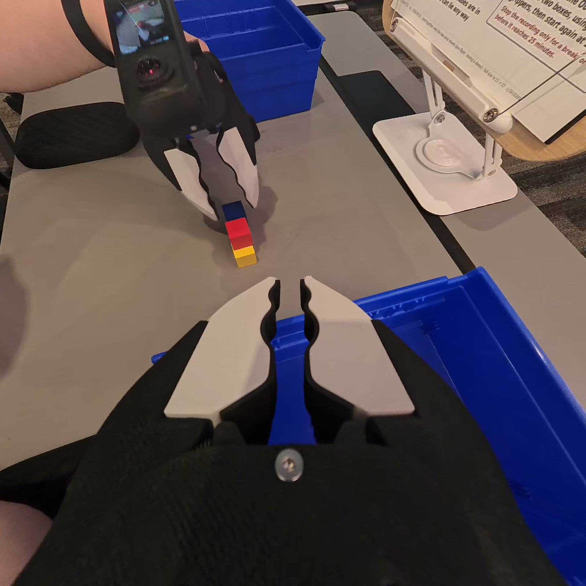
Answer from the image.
Operator: Compute the depth of the spot at pixel (23, 31) in camera coordinates.
Robot: 23.2 cm
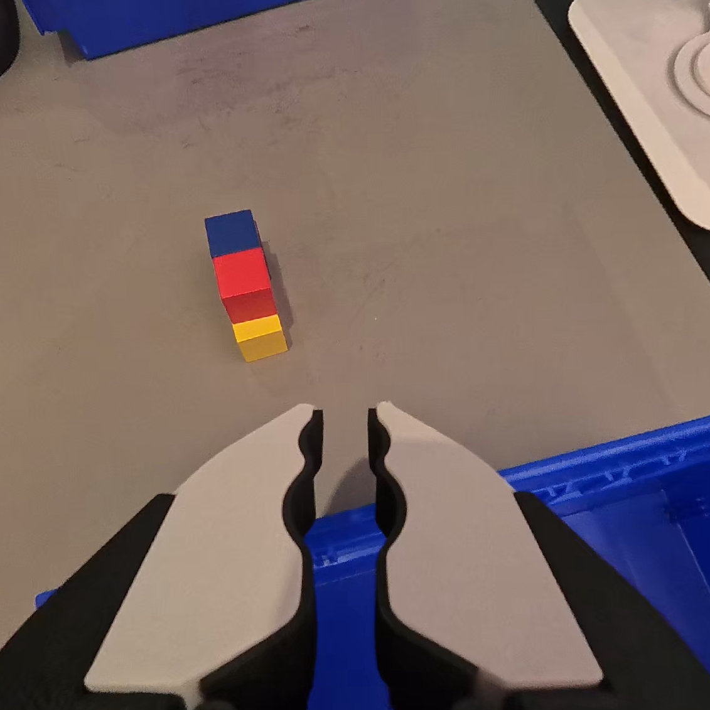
Operator: Compute the depth of the spot at pixel (515, 329) in camera coordinates.
Robot: 30.6 cm
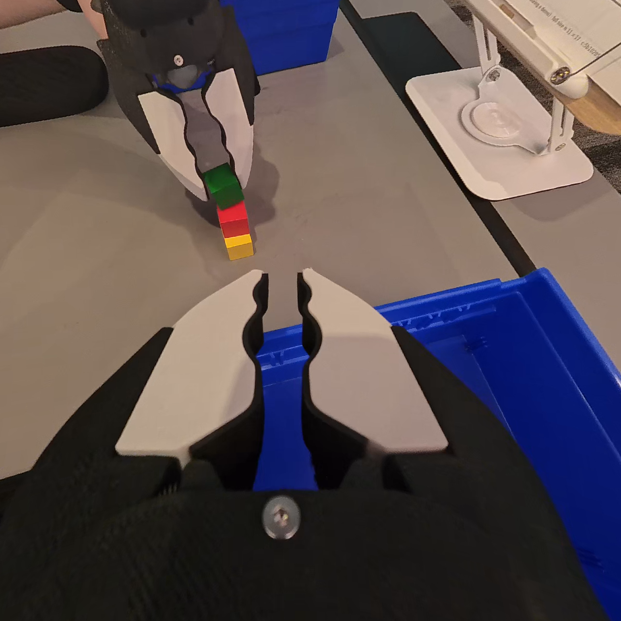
Operator: Compute the depth of the spot at pixel (464, 261) in camera coordinates.
Robot: 35.0 cm
